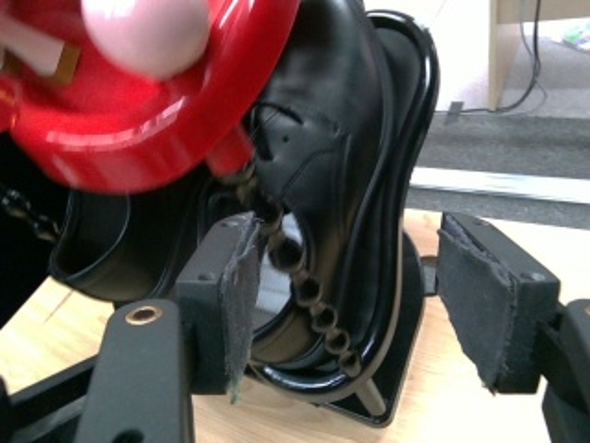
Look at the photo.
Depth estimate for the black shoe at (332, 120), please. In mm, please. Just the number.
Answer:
249
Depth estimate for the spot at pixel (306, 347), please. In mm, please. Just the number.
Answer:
250
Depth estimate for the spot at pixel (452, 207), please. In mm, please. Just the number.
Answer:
1343
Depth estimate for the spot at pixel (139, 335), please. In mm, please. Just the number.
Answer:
65
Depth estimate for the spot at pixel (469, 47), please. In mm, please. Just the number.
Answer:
1741
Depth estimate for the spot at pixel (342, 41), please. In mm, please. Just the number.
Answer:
256
